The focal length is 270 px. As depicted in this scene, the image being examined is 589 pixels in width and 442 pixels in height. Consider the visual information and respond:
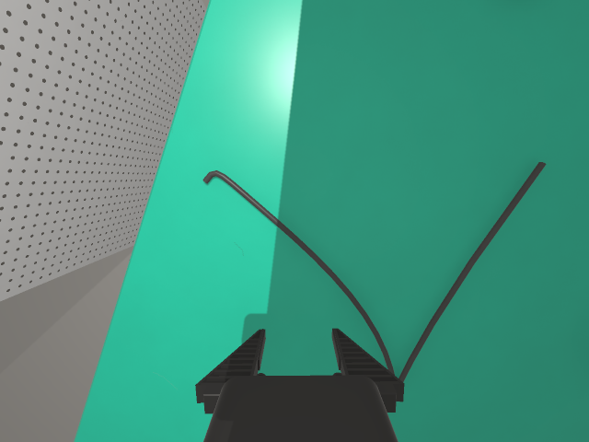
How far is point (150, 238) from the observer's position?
0.598 ft

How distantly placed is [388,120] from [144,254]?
18.4 centimetres

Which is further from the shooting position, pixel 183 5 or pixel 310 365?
pixel 183 5

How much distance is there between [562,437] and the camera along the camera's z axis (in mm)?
203

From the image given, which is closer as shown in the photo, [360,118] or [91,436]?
[360,118]

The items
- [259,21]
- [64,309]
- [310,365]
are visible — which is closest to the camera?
[259,21]

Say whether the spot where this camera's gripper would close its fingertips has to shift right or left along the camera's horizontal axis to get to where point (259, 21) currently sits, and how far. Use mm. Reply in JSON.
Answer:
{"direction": "left", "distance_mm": 23}

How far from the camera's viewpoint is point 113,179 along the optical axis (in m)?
0.681

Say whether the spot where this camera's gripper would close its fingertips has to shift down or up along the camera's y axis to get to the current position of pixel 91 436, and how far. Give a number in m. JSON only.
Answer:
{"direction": "down", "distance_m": 0.095}

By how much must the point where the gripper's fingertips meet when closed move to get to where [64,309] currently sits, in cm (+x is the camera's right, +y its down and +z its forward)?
(-87.6, 26.5, 84.8)

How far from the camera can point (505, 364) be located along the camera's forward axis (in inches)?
7.64

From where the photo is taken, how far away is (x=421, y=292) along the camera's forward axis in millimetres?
186

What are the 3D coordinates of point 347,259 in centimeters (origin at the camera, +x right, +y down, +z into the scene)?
(3.6, 2.6, 18.3)

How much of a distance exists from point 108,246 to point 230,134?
2.583ft

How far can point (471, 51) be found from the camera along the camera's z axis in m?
0.161

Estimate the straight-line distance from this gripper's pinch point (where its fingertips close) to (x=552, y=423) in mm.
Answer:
209

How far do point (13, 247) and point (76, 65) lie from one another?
34.5 centimetres

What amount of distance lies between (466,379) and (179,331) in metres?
0.211

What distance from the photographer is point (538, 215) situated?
0.176 meters

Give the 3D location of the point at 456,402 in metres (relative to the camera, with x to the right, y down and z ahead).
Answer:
(0.120, 0.135, 0.200)

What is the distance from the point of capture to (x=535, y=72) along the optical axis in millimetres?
162

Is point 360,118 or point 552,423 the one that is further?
point 552,423

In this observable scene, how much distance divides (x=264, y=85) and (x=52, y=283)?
1.259 metres

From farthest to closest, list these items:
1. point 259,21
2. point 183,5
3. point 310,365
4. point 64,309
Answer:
1. point 64,309
2. point 183,5
3. point 310,365
4. point 259,21

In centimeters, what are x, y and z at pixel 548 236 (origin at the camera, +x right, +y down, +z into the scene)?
(16.9, 1.0, 17.8)

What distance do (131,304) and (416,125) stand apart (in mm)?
227

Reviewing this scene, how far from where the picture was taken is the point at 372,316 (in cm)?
18.9
